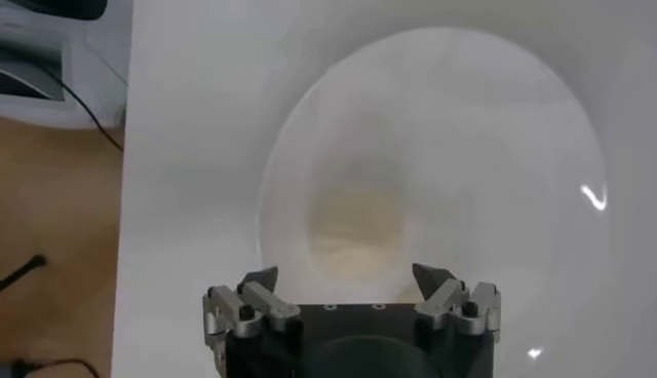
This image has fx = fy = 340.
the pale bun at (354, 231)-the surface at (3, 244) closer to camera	The pale bun at (354, 231).
